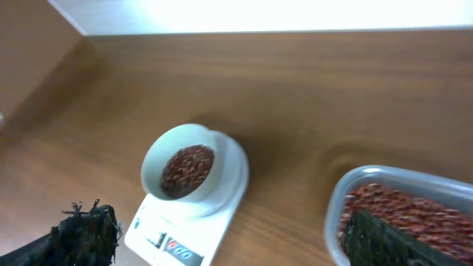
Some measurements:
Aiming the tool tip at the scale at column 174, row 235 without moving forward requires 3.5 in left and 8.4 in down.
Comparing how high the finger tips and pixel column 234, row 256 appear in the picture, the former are higher.
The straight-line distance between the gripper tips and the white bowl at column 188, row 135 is 11.8 in.
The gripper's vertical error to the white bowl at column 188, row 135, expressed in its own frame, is 3.6 in down.
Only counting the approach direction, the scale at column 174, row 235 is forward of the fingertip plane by 7.3 in.
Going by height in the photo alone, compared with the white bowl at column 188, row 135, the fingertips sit lower.
